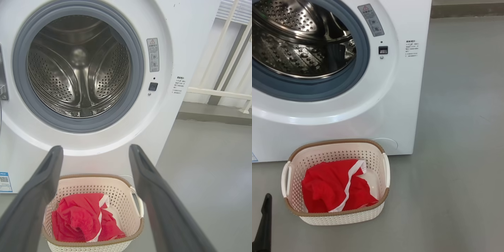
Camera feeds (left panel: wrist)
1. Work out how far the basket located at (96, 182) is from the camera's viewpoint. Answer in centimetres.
57.7
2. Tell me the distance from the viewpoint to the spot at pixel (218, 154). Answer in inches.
44.4
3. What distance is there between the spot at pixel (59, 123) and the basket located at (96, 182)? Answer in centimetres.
24.4
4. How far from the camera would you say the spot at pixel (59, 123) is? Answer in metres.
0.470
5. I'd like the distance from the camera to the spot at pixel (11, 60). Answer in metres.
0.345
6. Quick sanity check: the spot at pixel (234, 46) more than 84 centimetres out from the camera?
yes
